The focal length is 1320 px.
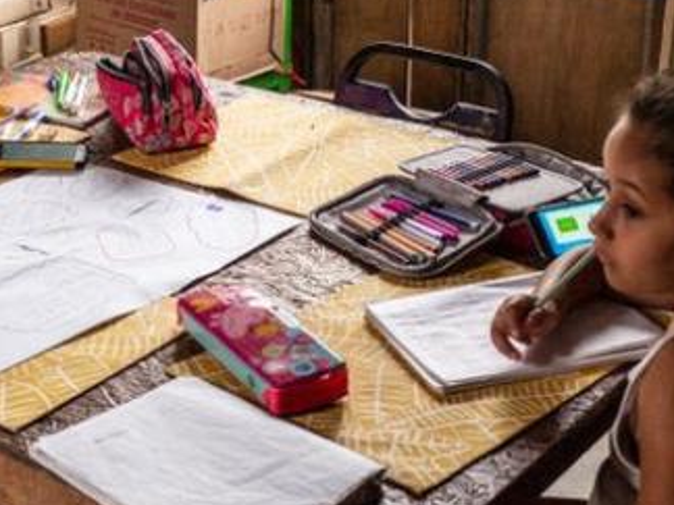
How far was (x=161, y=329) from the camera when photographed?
1486 millimetres

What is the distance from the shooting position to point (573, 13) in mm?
3660

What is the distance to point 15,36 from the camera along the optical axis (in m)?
3.65

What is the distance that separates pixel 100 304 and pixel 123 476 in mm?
367

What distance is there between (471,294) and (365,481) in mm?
435

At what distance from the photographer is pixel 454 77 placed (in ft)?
12.9

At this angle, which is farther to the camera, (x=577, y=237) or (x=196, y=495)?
(x=577, y=237)

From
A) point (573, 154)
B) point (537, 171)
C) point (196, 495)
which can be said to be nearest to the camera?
point (196, 495)

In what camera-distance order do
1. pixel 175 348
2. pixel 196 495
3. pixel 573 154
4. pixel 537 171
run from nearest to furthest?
pixel 196 495, pixel 175 348, pixel 537 171, pixel 573 154

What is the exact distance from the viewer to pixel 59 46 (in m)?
3.83

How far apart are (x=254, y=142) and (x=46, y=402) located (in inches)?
32.2

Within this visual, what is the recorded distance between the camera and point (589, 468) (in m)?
2.71

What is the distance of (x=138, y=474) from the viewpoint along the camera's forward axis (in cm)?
122

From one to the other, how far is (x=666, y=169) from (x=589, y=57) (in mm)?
2480

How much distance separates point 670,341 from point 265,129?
3.36 ft

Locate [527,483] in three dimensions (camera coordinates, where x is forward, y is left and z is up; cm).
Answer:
(129, -18, -22)

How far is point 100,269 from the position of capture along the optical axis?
1632mm

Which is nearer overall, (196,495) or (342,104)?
(196,495)

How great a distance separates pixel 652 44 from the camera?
11.5 ft

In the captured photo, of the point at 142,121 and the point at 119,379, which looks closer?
the point at 119,379

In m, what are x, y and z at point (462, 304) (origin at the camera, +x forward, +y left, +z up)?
(1.56, -0.14, -0.06)

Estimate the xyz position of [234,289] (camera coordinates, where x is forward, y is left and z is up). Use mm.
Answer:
(1497, 118, -42)

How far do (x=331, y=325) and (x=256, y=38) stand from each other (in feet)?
7.82
